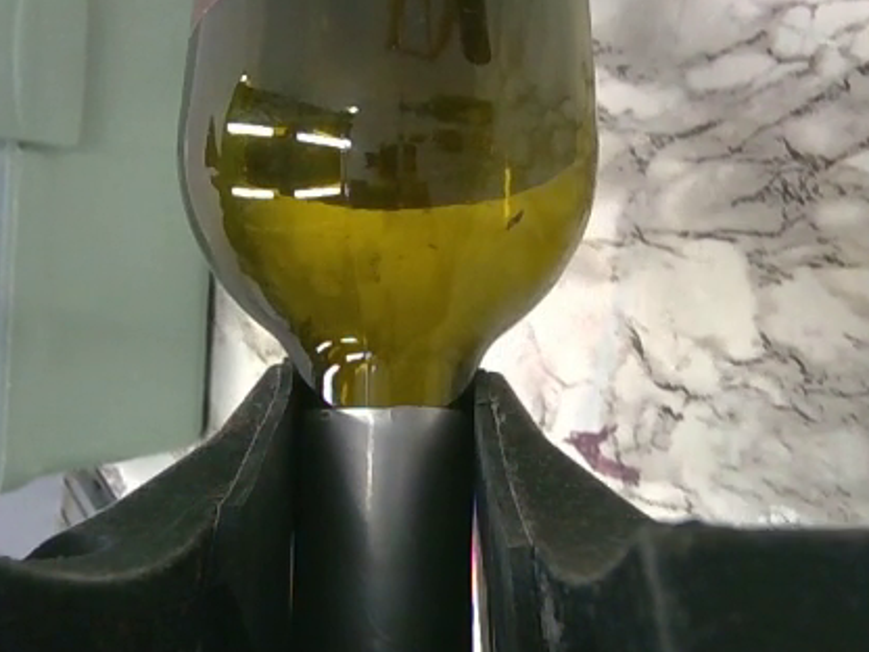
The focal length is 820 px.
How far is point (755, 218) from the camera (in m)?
0.199
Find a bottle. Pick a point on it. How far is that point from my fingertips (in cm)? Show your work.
Where the fingertips would meet: at (398, 393), depth ≈ 14.9 cm
Bottle: at (389, 145), depth ≈ 11.5 cm
Forward = object depth − fingertip depth = 11.5 − 14.9 = -3.4 cm
Right of the fingertips ≈ 0.0 cm
Down from the fingertips ≈ -3.9 cm
Straight-line distance = √(forward² + right² + down²) = √((-3.4)² + 0.0² + (-3.9)²) = 5.2 cm
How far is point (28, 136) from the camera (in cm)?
37.9
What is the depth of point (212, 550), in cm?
7.3
